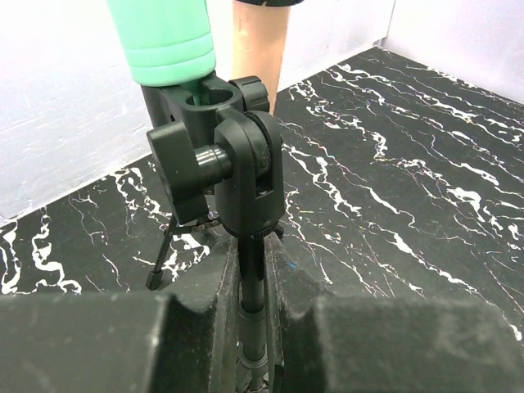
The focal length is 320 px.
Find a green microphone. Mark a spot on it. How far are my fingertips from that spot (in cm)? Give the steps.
Where the fingertips would meet: pixel (251, 238), depth ≈ 14.9 cm
Green microphone: pixel (164, 34), depth ≈ 9.8 cm
Forward = object depth − fingertip depth = 9.8 − 14.9 = -5.1 cm
Right of the fingertips ≈ -2.6 cm
Down from the fingertips ≈ -6.9 cm
Straight-line distance = √(forward² + right² + down²) = √((-5.1)² + (-2.6)² + (-6.9)²) = 9.0 cm
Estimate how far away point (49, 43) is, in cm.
34.4
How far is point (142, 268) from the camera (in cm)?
37.0
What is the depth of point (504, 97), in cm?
55.4
